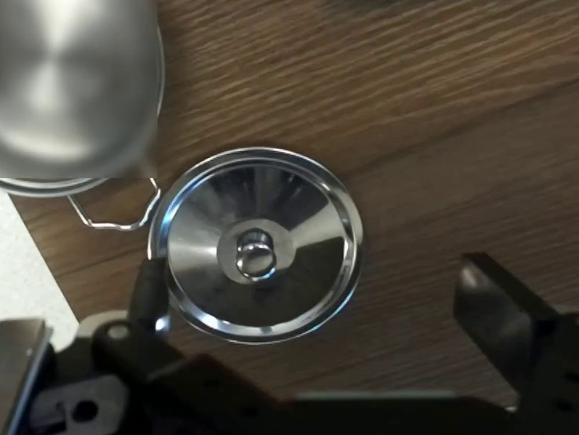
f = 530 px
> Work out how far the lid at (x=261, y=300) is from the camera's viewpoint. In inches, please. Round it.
about 10in
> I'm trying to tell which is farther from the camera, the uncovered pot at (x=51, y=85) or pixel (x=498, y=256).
pixel (x=498, y=256)
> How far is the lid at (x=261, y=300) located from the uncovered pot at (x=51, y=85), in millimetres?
about 133mm
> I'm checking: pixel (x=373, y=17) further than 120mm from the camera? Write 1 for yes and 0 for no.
1
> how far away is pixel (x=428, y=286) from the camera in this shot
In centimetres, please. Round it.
about 26cm
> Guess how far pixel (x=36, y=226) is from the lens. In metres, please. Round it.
about 0.23m
